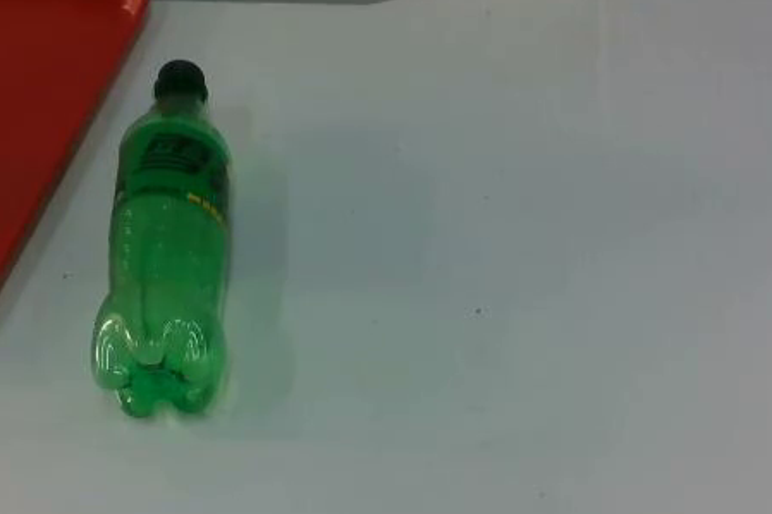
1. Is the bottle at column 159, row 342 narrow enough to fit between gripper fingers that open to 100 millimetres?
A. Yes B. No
A
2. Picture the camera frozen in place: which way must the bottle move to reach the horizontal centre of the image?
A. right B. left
A
